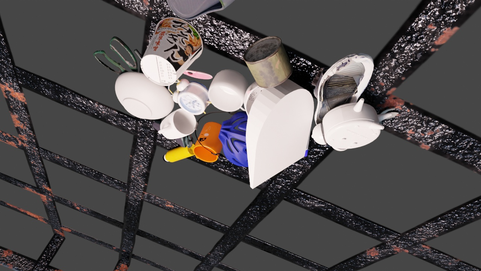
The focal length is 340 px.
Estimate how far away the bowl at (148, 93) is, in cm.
99.2
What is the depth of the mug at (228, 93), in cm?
87.7
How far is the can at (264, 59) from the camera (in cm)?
76.0
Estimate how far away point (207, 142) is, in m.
1.01
